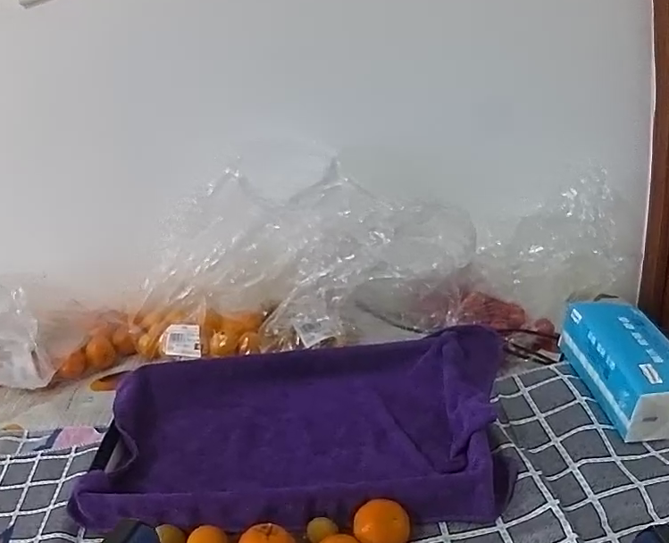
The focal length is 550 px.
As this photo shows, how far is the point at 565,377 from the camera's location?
1.618ft

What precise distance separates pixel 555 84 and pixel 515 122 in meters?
0.07

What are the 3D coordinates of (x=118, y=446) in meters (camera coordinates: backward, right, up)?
(-0.459, -0.202, -0.151)

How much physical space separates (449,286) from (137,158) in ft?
1.35

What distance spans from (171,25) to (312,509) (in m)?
0.56

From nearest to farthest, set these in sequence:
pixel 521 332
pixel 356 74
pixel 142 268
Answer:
1. pixel 521 332
2. pixel 356 74
3. pixel 142 268

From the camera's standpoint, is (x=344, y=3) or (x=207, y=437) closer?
(x=207, y=437)

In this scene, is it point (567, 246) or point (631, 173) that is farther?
point (631, 173)

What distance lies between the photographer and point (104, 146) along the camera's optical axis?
649 millimetres

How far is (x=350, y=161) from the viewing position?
0.67 m

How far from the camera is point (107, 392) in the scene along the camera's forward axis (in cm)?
58.1

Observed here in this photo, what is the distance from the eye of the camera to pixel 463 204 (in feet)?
2.25

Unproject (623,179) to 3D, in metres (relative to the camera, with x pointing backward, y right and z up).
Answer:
(-0.673, 0.387, 0.139)

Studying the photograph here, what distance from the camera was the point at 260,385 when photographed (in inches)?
21.55

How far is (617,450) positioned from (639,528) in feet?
0.29

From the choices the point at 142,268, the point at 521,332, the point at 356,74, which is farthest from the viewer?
the point at 142,268

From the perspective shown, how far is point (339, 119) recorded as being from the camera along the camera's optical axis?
2.132 ft

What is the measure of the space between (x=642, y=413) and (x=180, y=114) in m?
0.59

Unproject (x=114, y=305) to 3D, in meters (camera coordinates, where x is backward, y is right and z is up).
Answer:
(-0.717, -0.303, -0.038)

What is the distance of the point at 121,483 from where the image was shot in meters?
0.41

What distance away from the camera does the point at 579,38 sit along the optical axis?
61.2 centimetres

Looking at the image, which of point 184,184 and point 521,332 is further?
point 184,184

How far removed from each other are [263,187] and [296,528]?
425 millimetres
